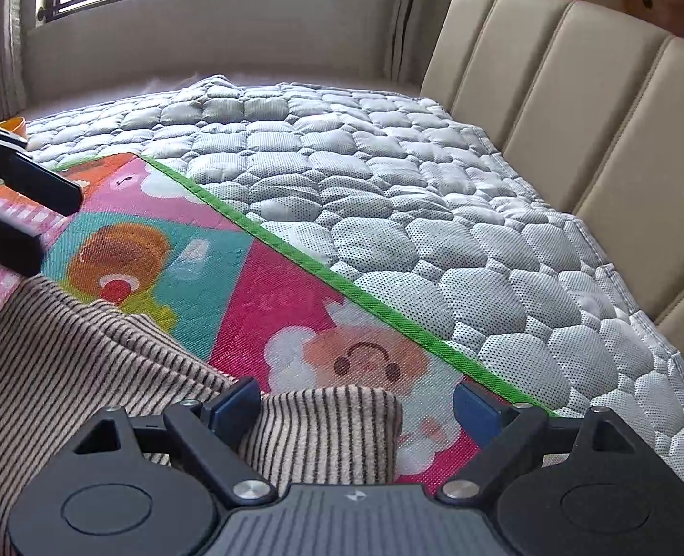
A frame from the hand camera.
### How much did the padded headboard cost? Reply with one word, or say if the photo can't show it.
Unknown

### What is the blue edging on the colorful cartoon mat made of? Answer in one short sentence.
The mat's edging is green, not blue, and its material can't be told for sure.

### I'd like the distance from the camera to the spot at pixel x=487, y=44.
526 mm

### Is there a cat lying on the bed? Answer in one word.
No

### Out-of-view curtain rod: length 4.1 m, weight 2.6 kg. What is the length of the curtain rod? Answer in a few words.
4.1 m

